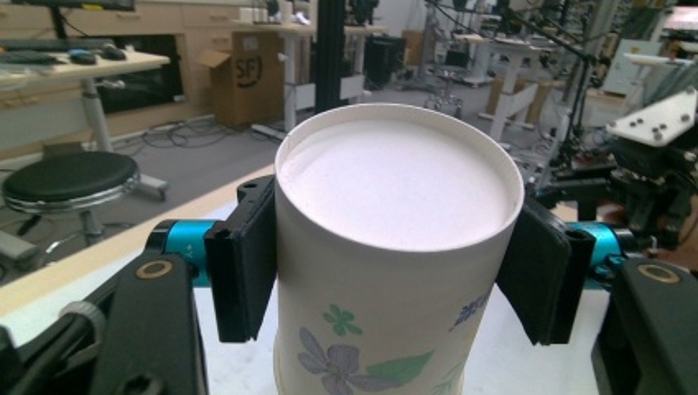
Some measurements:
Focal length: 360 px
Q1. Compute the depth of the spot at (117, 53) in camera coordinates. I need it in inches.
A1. ~54.9 in

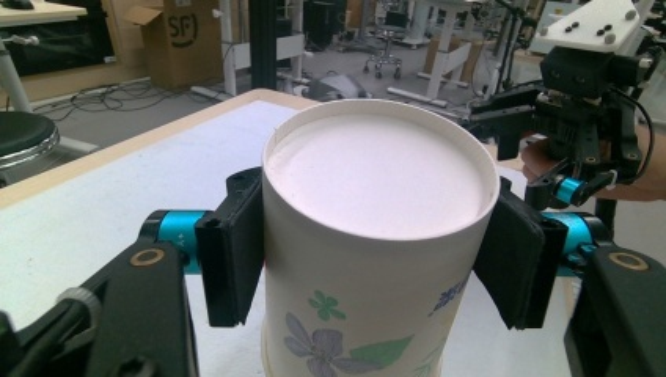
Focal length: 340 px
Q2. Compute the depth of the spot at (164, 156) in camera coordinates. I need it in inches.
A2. ~17.3 in

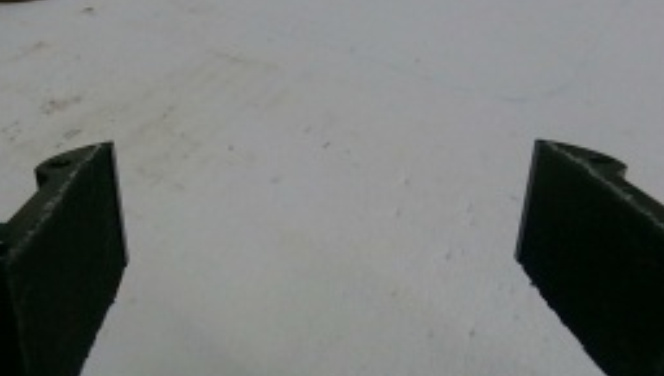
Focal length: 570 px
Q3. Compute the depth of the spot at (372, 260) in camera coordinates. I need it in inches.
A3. ~8.4 in

